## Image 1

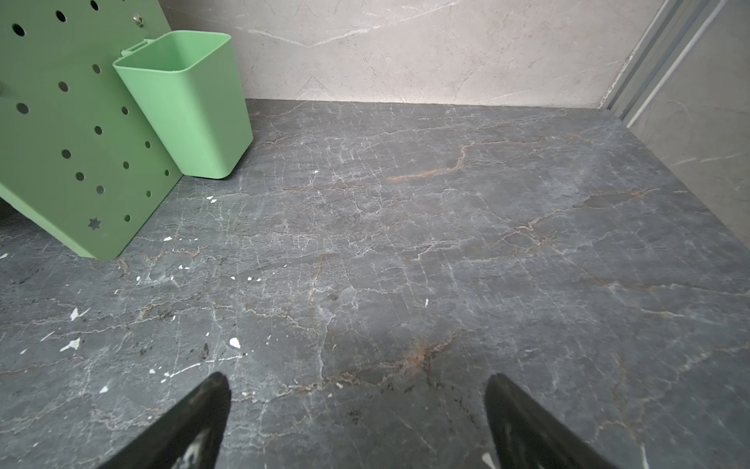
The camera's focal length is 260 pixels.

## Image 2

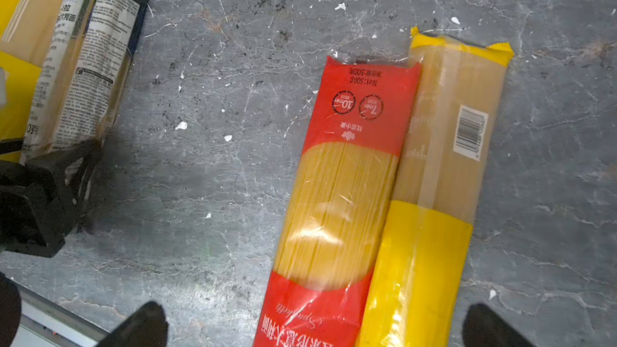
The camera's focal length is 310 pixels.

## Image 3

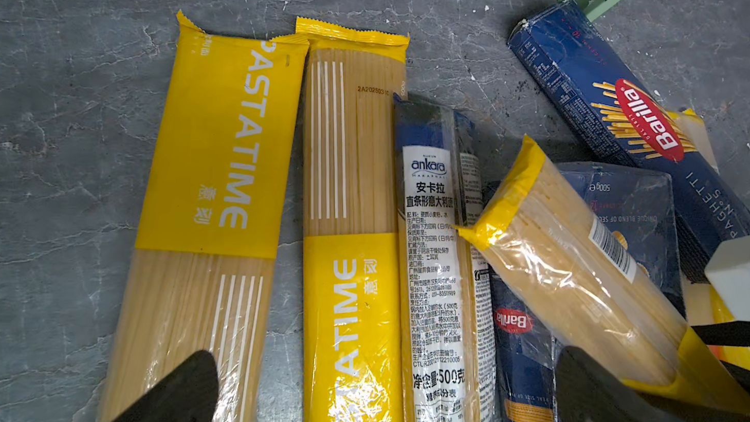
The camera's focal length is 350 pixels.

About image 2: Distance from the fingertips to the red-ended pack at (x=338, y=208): 15 centimeters.
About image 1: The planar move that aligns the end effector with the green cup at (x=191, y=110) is 14 centimeters to the left and 8 centimeters up.
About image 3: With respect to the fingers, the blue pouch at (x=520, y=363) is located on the right.
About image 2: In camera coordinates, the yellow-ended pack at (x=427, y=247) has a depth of 22 centimeters.
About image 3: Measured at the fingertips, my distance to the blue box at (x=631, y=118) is 32 centimeters.
